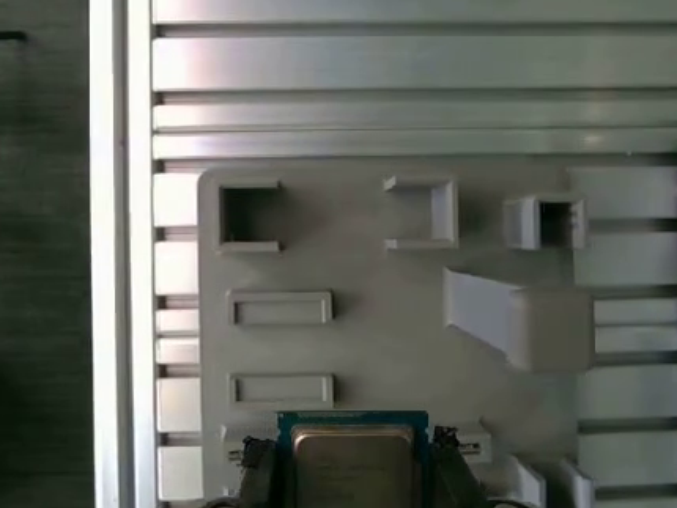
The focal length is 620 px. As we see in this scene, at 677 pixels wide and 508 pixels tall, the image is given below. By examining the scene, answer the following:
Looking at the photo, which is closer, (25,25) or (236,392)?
(236,392)

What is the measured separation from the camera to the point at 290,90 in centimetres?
36.2

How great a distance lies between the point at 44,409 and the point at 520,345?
1.183 metres

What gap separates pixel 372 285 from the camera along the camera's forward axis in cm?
36.2

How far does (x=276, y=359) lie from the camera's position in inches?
14.13

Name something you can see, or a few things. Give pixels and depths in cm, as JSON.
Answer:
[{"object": "cpu", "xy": [355, 486], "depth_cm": 15.3}, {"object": "grey fixture plate", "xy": [364, 305], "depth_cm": 36.2}]

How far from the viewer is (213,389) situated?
1.175 feet

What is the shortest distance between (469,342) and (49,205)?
1046mm

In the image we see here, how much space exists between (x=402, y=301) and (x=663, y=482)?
194 mm

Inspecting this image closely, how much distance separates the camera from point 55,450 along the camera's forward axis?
119.9 centimetres

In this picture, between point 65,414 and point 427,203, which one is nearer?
point 427,203

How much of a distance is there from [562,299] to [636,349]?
188 mm

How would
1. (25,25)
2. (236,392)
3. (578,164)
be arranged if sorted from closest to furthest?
(236,392)
(578,164)
(25,25)

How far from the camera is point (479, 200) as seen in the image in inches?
14.36

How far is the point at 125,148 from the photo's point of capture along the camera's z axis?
36.2cm

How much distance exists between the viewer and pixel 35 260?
3.885ft

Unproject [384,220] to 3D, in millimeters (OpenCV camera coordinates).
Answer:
(27, -19, 361)

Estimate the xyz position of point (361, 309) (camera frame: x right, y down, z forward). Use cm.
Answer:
(1.3, 3.1, 36.2)
